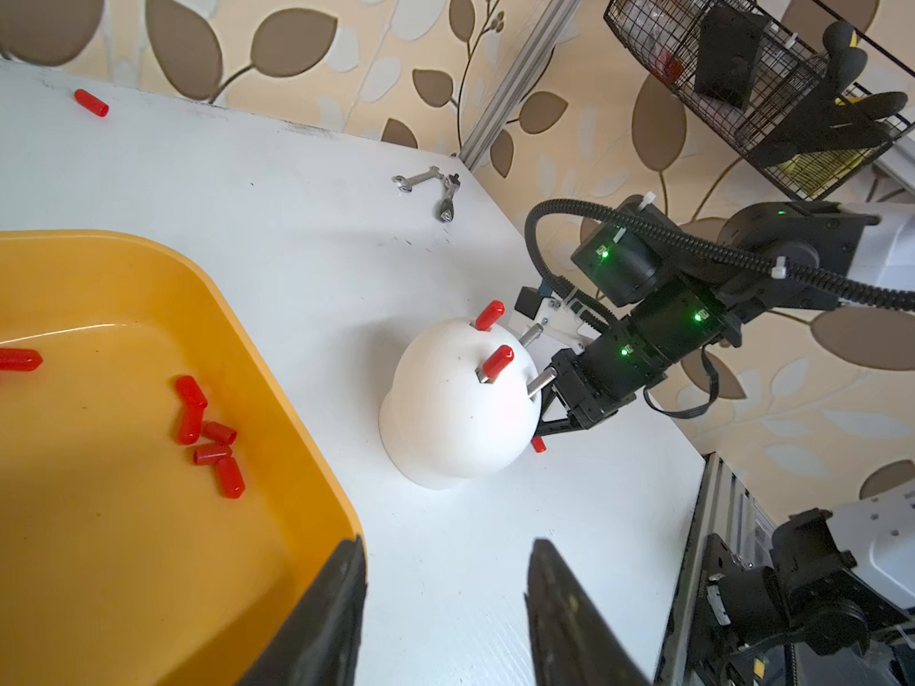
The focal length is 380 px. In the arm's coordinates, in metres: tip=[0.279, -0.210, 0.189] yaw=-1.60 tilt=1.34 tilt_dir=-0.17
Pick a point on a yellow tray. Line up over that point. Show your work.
Yellow tray: at (199, 315)
Where the gripper would land: (265, 677)
Offset right in the picture: about -0.106 m
Offset up in the picture: about 0.152 m
Picture right, in the arm's axes = (cos(yaw), sin(yaw)) = (cos(-1.60), sin(-1.60)) = (-0.029, -1.000)
Picture up, in the arm's axes = (-sin(yaw), cos(yaw)) = (1.000, -0.029)
Move = offset right * picture right + offset up * picture up = -0.106 * (-0.029, -1.000) + 0.152 * (1.000, -0.029) = (0.155, 0.102) m
Goal = tip + move = (0.279, -0.210) + (0.155, 0.102) = (0.434, -0.108) m
Length of the move = sqrt(0.155^2 + 0.102^2) = 0.186 m
Lined up before moving (within 0.02 m)? 0.186 >= 0.02, so no
